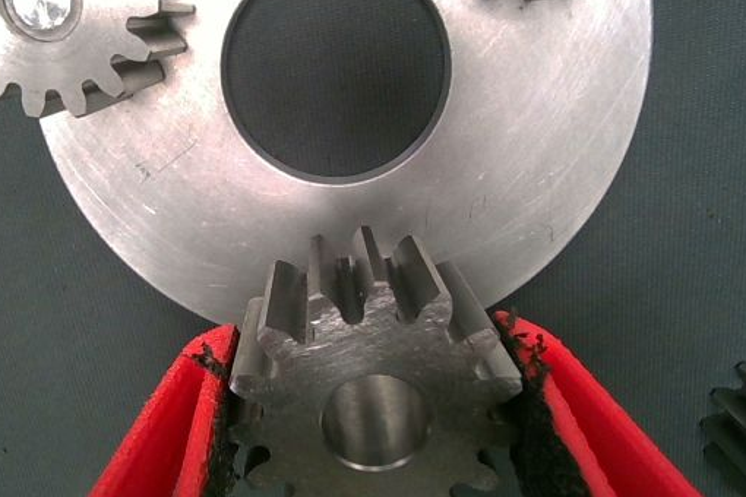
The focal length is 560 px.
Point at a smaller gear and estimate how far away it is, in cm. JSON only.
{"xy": [369, 407], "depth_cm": 8.3}
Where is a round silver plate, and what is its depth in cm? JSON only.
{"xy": [527, 209], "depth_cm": 13.3}
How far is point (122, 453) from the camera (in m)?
0.066
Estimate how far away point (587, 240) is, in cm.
14.2
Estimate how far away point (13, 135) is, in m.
0.135
